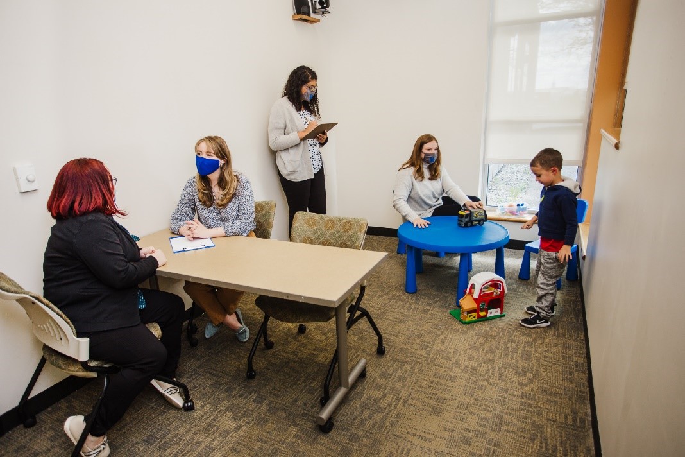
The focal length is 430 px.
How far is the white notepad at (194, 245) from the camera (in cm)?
247.5
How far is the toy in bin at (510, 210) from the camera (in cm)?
434.0
